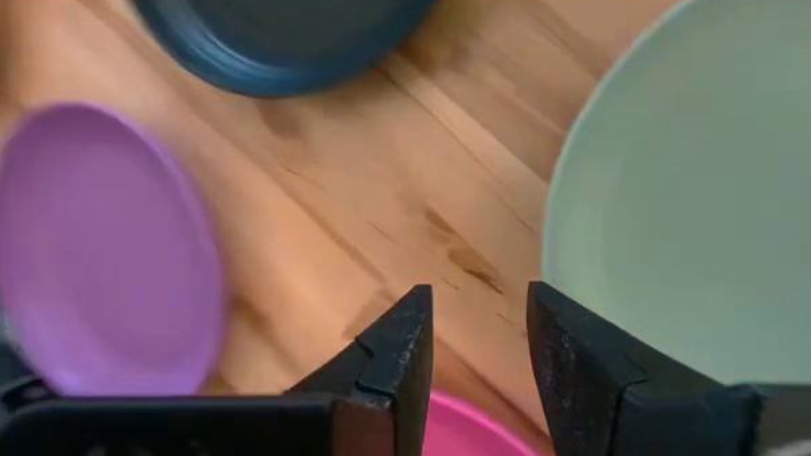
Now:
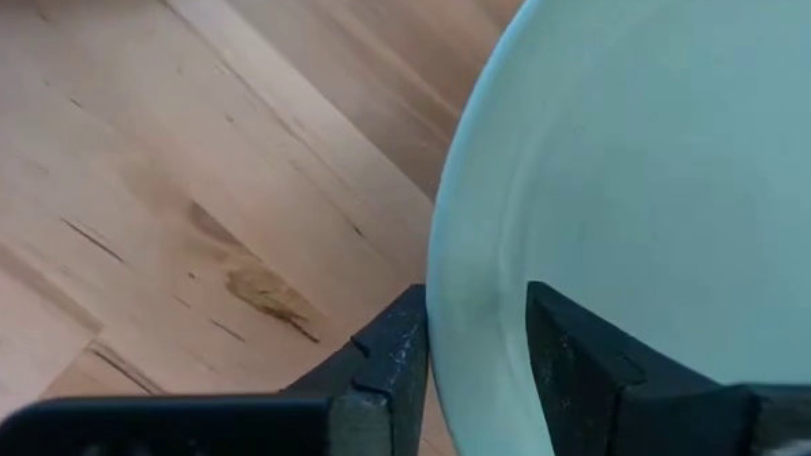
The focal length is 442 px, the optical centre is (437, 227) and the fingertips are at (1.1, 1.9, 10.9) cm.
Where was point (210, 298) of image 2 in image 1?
[440, 265]
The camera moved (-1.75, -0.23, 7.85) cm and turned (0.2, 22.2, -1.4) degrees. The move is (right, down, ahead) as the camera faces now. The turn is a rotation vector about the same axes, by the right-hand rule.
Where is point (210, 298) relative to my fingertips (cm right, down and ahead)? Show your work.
In image 1: (440, 265)
Lens distortion: small
Corrected for the turn = (440, 265) rotated by (-0.2, -22.2, 1.4) degrees = (259, 267)
Shift in x = 259 - 210 = 49 px
Pixels from centre = 259 - 437 = -178 px
Depth = (focal length * move right - pixels from centre * move ahead) / shift = (442 * (-1.75) - (-178) * 7.85) / 49 = (-773.5 - (-1397.3)) / 49 = 623.8 / 49 = 12.7 cm
Right of the camera = (x - centre x) * depth / focal length = (210 - 437) * 12.7 / 442 = -6.5 cm
Down from the camera = (y - centre y) * depth / focal length = (298 - 227) * 12.7 / 442 = 2.0 cm
Offset = (right, down, depth) - fingertips = (-6.5, 2.0, 12.7) - (1.1, 1.9, 10.9) = (-7.6, 0.1, 1.8) cm
Between the fingers? no
